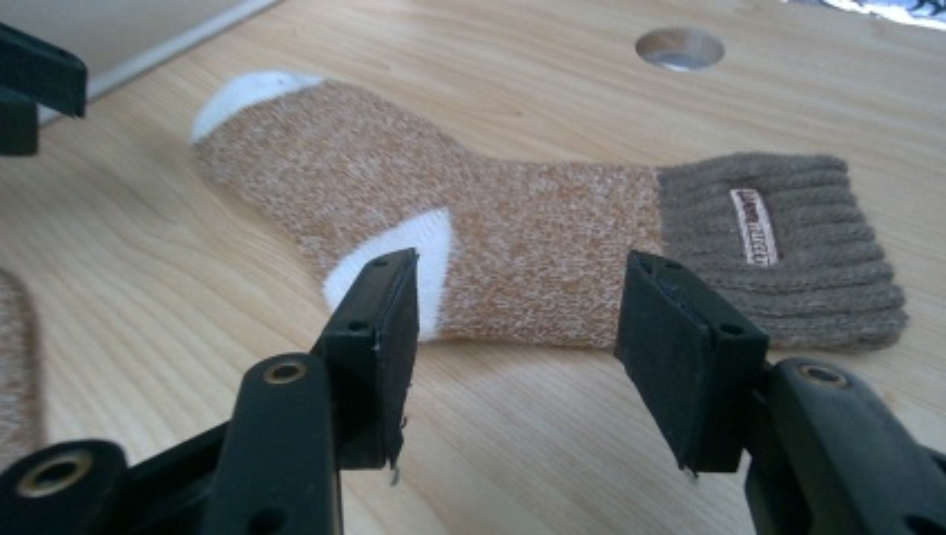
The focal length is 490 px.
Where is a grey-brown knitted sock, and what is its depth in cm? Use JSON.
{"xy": [523, 228], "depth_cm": 19.2}
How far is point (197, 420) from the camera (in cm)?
16.7
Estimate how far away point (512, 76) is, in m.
0.282
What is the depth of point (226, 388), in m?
0.174
